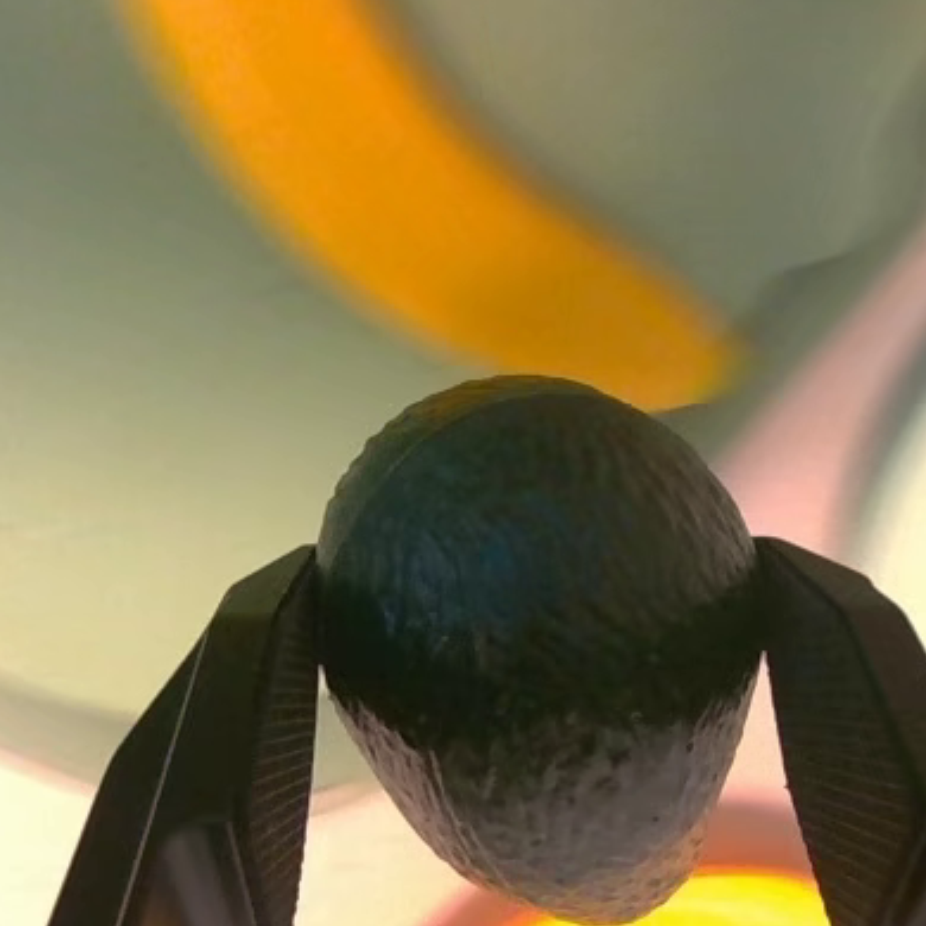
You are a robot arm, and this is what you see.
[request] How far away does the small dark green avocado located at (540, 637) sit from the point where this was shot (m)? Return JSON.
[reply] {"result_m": 0.099}
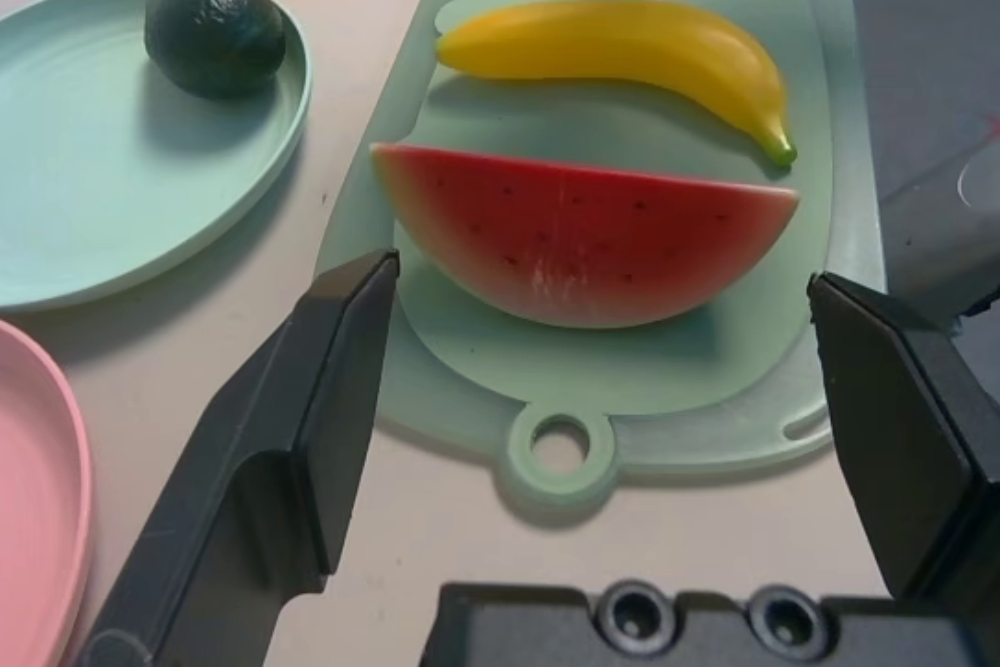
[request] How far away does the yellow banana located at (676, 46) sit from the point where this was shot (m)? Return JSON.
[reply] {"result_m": 0.317}
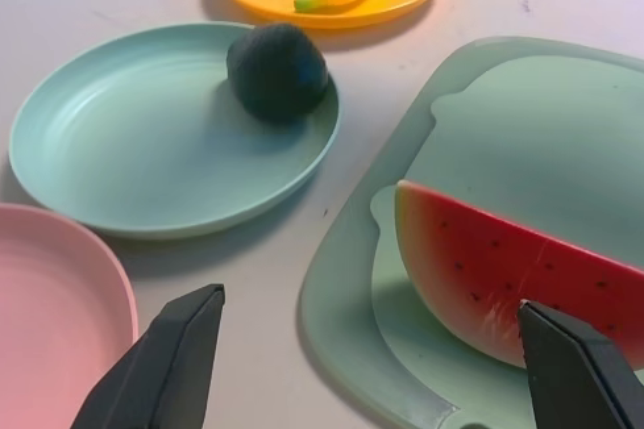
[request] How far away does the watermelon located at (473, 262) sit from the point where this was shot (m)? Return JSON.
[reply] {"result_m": 0.211}
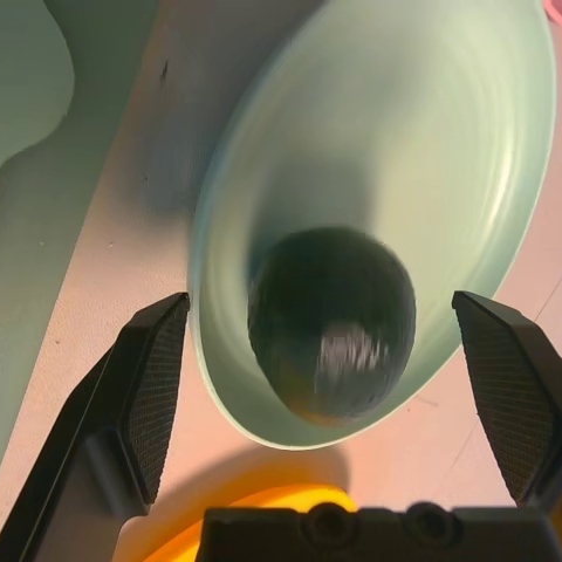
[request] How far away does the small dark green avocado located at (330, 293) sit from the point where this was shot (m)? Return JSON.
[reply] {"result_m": 0.145}
